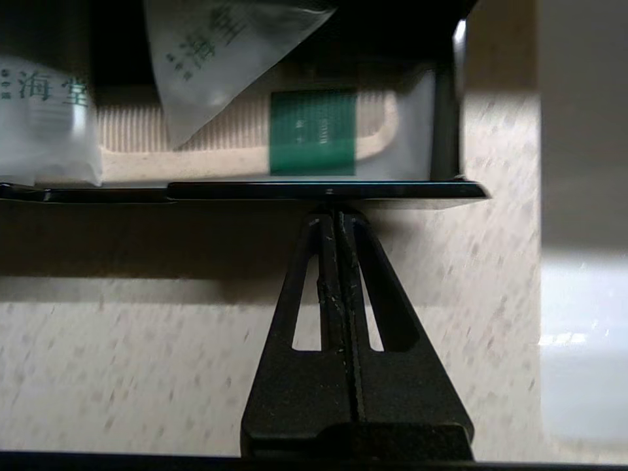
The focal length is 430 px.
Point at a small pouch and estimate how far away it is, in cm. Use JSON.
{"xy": [219, 46], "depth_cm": 13.2}
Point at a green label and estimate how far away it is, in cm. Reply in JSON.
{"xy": [311, 131], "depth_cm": 15.1}
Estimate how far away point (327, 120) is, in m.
0.15
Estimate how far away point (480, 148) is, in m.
0.17
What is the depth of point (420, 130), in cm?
15.1
